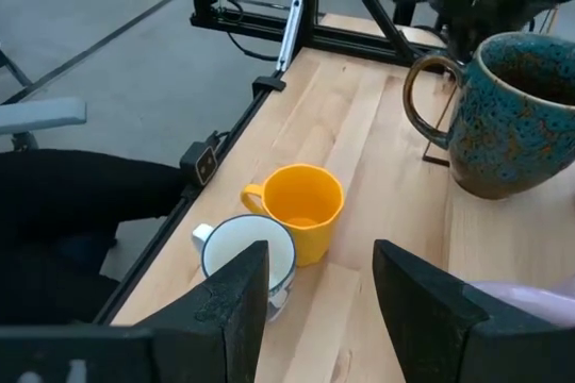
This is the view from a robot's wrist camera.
Input: After a horizontal flip of the image, would the yellow mug at pixel x=300, y=195 sit on the left side of the dark mug at pixel x=548, y=90?
Output: No
Input: If the yellow mug at pixel x=300, y=195 were shoved straight away from the dark mug at pixel x=548, y=90, which way would it slide in the camera's view, left or right?
Output: Left
Input: For a loop over y counting up from 0 in top-left-origin pixel coordinates, which is reached first, the dark mug at pixel x=548, y=90 or the yellow mug at pixel x=300, y=195?
Output: The dark mug
Input: From the camera's view, which side of the gripper is the flower-patterned white mug at pixel x=220, y=240 on, left or right?
Output: Left
Input: Would the lens need a longer focus distance for the yellow mug at pixel x=300, y=195 than for the dark mug at pixel x=548, y=90?
Output: Yes
Input: Judging sizes from this photo as if everything were the same distance away, would you overestimate or underestimate the size of the yellow mug at pixel x=300, y=195 relative to the dark mug at pixel x=548, y=90?
Output: Underestimate
